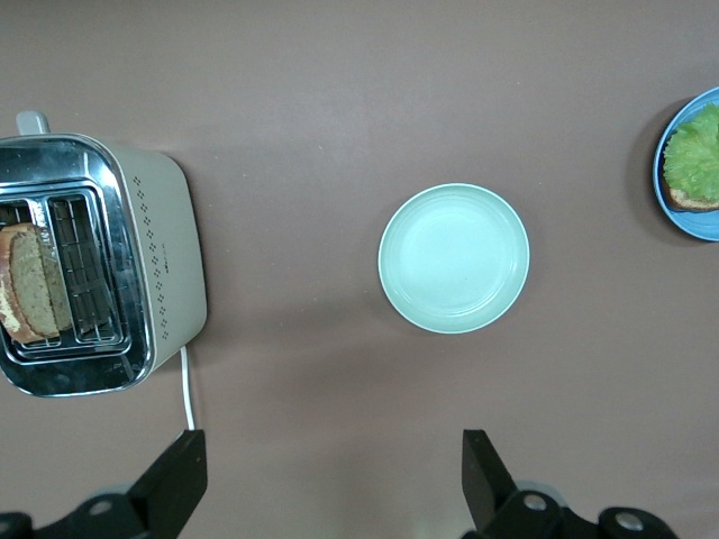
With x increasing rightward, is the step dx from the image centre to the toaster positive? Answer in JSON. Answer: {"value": "no"}
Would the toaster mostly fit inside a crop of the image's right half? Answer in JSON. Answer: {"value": "no"}
